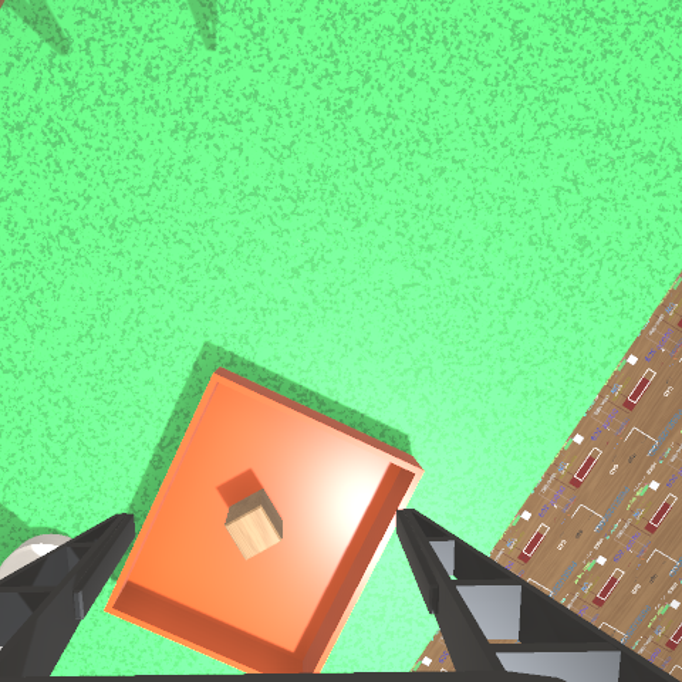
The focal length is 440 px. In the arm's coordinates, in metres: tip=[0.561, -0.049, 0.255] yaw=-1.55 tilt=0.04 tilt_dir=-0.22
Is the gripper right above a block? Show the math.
Block: pixel (255, 524)
Going straight down, the gripper lands at: (282, 370)
Offset right in the image ≈ -0.025 m
Offset up in the image ≈ -0.128 m
Image right, in the arm's axes = (cos(yaw), sin(yaw)) = (cos(-1.55), sin(-1.55)) = (0.021, -1.000)
Image up, in the arm's axes = (-sin(yaw), cos(yaw)) = (1.000, 0.021)
Move = offset right · image right + offset up · image up = -0.025 · (0.021, -1.000) + (-0.128) · (1.000, 0.021) = (-0.129, 0.022) m
Target = tip + move = (0.561, -0.049) + (-0.129, 0.022) = (0.432, -0.027) m
Length of the move = √((-0.129)² + 0.022²) = 0.131 m
Lined up (within 0.02 m)? 0.131 ≥ 0.02, so no
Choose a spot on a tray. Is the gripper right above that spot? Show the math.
Tray: pixel (291, 577)
Going straight down, the gripper lands at: (282, 370)
Offset right in the image ≈ 0.006 m
Offset up in the image ≈ -0.201 m
Image right, in the arm's axes = (cos(yaw), sin(yaw)) = (cos(-1.55), sin(-1.55)) = (0.021, -1.000)
Image up, in the arm's axes = (-sin(yaw), cos(yaw)) = (1.000, 0.021)
Move = offset right · image right + offset up · image up = 0.006 · (0.021, -1.000) + (-0.201) · (1.000, 0.021) = (-0.201, -0.010) m
Target = tip + move = (0.561, -0.049) + (-0.201, -0.010) = (0.360, -0.059) m
Length of the move = √((-0.201)² + (-0.010)²) = 0.201 m
Lined up (within 0.02 m)? 0.201 ≥ 0.02, so no
